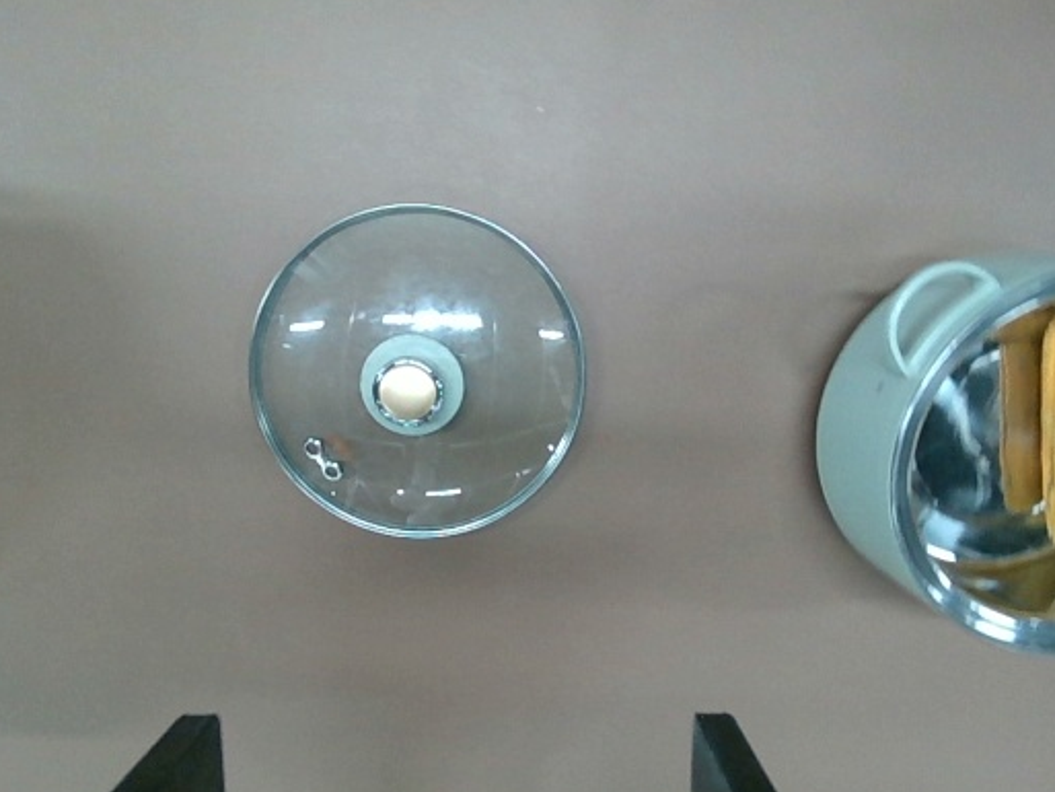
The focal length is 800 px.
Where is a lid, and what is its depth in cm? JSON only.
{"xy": [418, 361], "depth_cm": 53.1}
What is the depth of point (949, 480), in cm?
56.4
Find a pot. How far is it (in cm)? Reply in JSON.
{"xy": [907, 433], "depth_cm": 45.6}
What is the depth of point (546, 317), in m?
0.57
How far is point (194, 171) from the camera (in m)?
0.54
